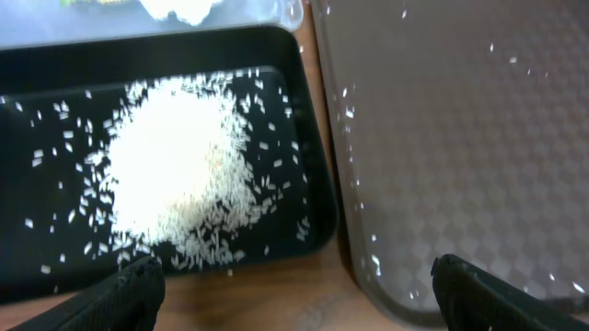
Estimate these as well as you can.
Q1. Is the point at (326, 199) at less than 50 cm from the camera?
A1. yes

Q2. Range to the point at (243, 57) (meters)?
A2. 0.262 m

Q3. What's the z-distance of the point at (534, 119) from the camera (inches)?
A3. 10.3 in

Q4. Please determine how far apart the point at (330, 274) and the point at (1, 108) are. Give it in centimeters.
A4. 29.9 cm

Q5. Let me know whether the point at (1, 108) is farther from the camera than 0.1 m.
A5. yes

